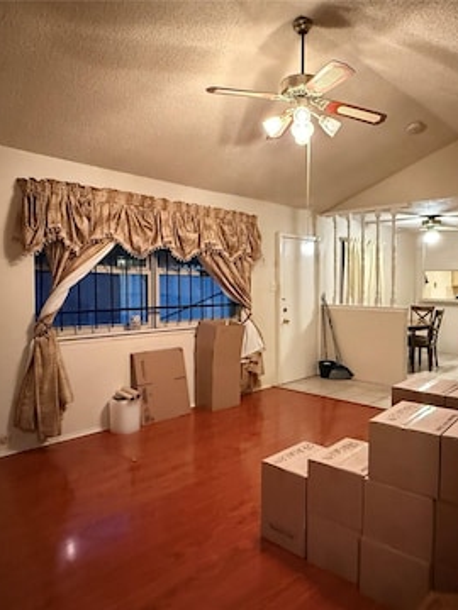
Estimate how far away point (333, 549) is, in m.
2.004
